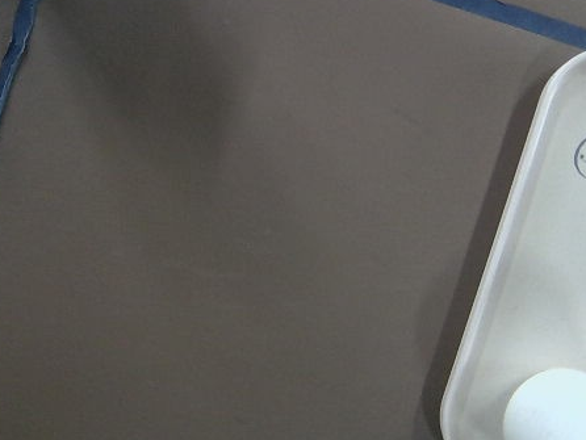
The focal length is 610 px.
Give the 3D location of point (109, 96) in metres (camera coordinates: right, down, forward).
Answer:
(-0.087, -0.059, 0.283)

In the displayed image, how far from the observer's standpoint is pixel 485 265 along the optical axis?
30.8cm

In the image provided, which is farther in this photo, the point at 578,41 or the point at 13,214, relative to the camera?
the point at 578,41

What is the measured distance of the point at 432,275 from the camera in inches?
12.04

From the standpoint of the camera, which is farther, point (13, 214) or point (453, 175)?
point (453, 175)

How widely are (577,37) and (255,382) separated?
0.760ft

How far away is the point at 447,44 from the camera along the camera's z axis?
0.299 m

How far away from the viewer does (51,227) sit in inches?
11.16

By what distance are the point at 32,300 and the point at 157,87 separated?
0.117 meters

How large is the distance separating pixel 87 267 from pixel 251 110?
0.355 ft

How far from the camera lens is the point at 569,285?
0.313 meters

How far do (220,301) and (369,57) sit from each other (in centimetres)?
13.8

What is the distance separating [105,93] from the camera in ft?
0.927

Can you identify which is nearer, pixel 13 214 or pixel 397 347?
pixel 13 214

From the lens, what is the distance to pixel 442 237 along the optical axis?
1.001 feet

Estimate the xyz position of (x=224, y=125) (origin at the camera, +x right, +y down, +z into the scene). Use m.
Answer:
(-0.033, -0.045, 0.290)

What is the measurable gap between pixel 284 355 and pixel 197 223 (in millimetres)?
76

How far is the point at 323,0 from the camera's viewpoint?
0.955 feet

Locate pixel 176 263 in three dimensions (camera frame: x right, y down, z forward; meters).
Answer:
(-0.056, 0.021, 0.291)

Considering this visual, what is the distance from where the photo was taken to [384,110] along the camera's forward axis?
29.8cm

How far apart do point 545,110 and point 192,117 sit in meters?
0.169
